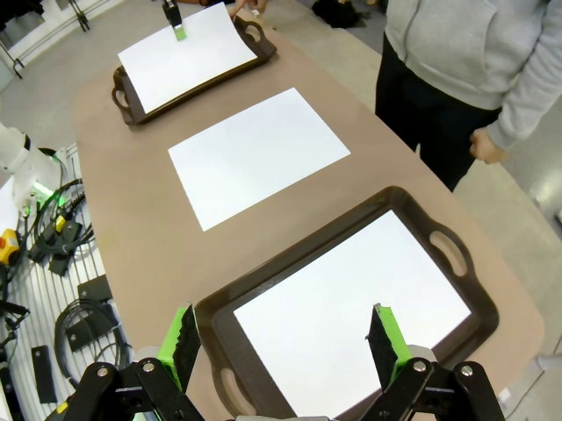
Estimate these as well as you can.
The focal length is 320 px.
[request] Would the spot at pixel [241, 358] be more than 300 millimeters from the camera in this shot? Yes or no?
[reply] yes
[request] Is the spot at pixel [105, 358] nearer the camera than the spot at pixel [245, 379], or is it the reverse?
[reply] the spot at pixel [245, 379]
[request] Guess how far the spot at pixel [413, 175] is from the lens. Use mm.
[reply] approx. 528 millimeters
[request] For my depth test, please say which of the spot at pixel [532, 162] and the spot at pixel [301, 383] is the farther object.
[reply] the spot at pixel [532, 162]
[request] Find the distance between the spot at pixel [413, 175] and the spot at pixel [532, 162]. Use mm.
[reply] approx. 1672 millimeters
[request] What's the camera's distance to the spot at pixel [452, 308], in mm?
[reply] approx. 419 millimeters
[request] need distance the spot at pixel [452, 308] to the spot at pixel [245, 379]
Use mm.
[reply] approx. 325 millimeters
